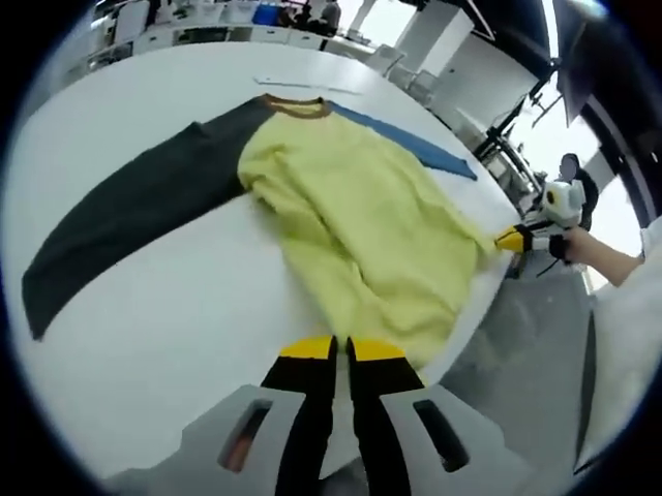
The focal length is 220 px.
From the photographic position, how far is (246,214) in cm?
18.7

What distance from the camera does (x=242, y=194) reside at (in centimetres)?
19.6

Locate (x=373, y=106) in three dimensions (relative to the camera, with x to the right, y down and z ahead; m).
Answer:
(0.088, -0.351, 0.484)

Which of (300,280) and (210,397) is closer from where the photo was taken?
(210,397)

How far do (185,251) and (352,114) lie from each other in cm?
39.4

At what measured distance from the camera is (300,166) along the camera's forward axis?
0.22 meters

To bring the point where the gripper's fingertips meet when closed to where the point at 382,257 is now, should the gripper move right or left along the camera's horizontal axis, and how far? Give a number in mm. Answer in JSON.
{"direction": "right", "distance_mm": 41}

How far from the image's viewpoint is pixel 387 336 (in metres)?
0.16

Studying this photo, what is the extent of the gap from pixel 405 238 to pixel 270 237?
13.9cm

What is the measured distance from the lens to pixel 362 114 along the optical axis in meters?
0.41

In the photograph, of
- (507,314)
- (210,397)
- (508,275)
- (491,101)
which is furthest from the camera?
(491,101)

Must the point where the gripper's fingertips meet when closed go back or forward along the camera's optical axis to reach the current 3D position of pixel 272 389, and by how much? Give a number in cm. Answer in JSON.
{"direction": "back", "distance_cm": 6.5}

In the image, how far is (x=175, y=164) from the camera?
0.574 ft

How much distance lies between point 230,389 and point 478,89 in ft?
17.43

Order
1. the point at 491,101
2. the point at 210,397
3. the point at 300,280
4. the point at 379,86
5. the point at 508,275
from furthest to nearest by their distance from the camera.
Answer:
the point at 491,101 → the point at 379,86 → the point at 508,275 → the point at 300,280 → the point at 210,397

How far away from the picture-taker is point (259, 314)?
14.8 centimetres

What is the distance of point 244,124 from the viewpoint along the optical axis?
0.808 ft

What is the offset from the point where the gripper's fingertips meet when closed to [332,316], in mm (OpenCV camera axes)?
(-3, 5, 35)

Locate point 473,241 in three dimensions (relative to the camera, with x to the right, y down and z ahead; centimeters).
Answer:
(18.3, -0.2, 26.1)

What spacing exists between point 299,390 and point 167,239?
163mm

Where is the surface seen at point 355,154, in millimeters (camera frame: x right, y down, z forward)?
(22, -127, 297)

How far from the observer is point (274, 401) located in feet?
0.17

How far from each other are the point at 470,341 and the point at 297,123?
39.0 cm

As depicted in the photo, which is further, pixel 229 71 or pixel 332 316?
pixel 229 71

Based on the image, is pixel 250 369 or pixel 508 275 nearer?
pixel 250 369

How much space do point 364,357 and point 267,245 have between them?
0.13 m

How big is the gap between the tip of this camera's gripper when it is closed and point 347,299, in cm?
4.3
